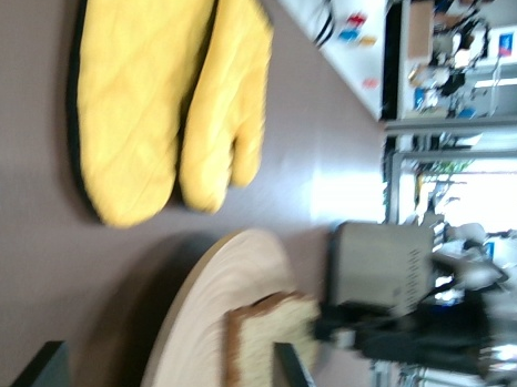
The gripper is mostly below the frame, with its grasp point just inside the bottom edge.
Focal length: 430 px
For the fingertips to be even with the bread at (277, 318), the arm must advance 0.24 metres.
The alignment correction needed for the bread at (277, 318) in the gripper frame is 0.09 metres right and 0.06 metres down.
